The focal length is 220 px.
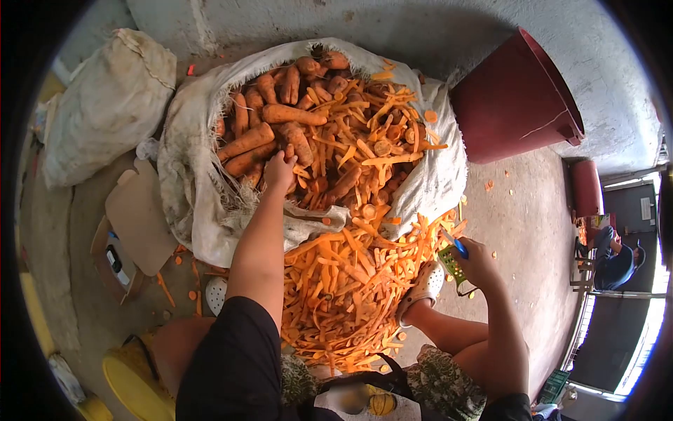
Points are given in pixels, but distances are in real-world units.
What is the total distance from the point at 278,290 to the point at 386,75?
0.600m

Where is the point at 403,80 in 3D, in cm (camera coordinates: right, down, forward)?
(17.5, -41.1, 54.3)

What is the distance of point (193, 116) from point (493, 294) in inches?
31.23

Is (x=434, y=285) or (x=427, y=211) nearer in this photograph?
(x=427, y=211)

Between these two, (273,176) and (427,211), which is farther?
(427,211)

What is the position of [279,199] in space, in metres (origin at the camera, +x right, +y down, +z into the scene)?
(-0.128, -0.034, 0.409)

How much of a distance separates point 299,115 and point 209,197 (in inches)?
12.40

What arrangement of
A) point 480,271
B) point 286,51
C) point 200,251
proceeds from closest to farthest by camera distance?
1. point 480,271
2. point 200,251
3. point 286,51

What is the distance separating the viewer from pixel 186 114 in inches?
17.25

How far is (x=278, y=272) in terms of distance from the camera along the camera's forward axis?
11.67 inches

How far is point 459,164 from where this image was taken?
0.580 metres

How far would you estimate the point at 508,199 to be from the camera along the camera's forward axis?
34.21 inches

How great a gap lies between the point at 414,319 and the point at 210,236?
626 millimetres

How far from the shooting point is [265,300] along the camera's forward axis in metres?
0.241

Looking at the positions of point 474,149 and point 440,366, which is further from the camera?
point 474,149

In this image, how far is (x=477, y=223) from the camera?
0.793 metres

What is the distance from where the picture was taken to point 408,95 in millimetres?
515

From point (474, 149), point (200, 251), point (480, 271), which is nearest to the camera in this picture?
point (480, 271)

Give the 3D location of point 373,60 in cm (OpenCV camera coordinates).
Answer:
(8.6, -47.2, 52.6)

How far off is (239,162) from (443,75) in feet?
3.058

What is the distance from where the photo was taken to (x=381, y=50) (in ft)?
2.237

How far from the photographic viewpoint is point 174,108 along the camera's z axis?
1.432 ft

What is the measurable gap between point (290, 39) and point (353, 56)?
34.3cm
